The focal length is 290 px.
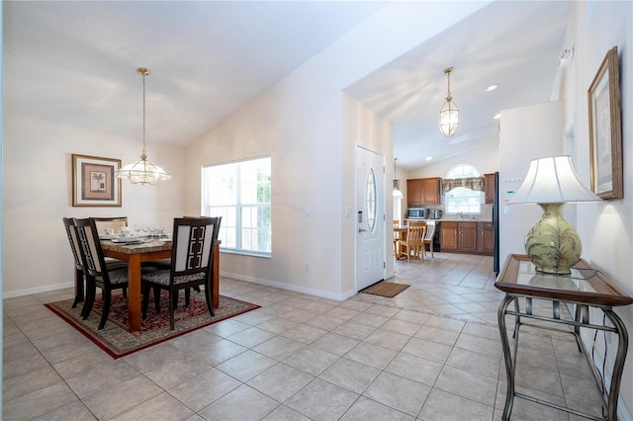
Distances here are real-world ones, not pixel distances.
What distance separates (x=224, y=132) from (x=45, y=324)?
3.49m

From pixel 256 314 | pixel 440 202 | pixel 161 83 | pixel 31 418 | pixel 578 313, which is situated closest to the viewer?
pixel 31 418

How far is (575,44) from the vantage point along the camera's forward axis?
111 inches

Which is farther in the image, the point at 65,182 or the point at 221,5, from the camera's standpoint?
the point at 65,182

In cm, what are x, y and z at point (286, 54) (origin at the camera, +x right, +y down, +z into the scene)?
(-39, -199, 372)

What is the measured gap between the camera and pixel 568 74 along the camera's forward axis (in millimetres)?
3383

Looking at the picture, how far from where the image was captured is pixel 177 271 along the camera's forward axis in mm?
2898

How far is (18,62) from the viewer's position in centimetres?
305

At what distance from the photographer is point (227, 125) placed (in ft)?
16.4

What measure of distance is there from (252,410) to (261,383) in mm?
250

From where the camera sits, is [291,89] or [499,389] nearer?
[499,389]

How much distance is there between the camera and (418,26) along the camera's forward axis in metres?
3.04

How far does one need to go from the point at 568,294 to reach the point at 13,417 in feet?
10.0

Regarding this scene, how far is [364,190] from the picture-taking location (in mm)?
4176

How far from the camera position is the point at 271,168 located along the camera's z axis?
4406mm

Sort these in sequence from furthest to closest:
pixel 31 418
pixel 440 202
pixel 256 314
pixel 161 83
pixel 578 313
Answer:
pixel 440 202 → pixel 161 83 → pixel 256 314 → pixel 578 313 → pixel 31 418

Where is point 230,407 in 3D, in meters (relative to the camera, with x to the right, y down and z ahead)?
(-0.51, 1.18, 1.74)

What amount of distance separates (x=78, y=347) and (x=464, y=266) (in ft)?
20.1

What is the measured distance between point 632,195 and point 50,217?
611 centimetres

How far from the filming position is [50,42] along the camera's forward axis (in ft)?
9.39

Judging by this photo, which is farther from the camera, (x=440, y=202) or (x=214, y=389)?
(x=440, y=202)

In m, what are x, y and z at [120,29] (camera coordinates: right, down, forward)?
(-1.92, -1.77, 2.85)

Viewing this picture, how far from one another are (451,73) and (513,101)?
2280 mm
